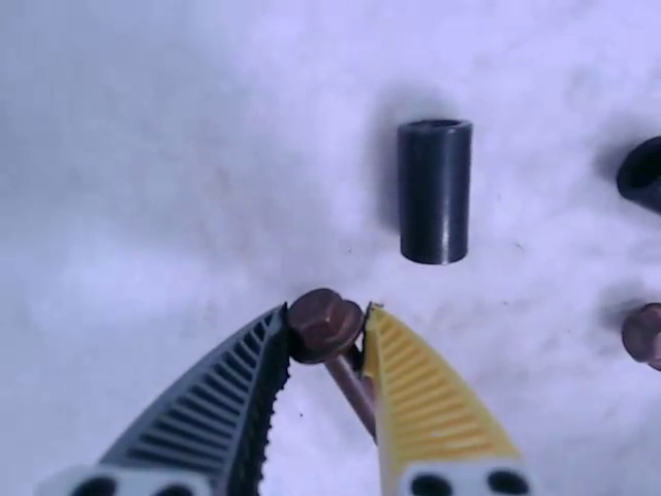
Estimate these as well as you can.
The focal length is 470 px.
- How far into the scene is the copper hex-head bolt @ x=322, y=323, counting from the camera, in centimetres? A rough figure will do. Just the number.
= 12
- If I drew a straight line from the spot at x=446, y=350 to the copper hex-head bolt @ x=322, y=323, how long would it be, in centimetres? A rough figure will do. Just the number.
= 6
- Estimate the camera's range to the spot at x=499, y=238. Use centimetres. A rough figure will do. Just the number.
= 14
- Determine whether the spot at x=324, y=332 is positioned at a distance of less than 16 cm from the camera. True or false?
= True
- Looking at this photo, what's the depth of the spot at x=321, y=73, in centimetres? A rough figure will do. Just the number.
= 12
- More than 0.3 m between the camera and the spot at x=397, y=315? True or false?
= False
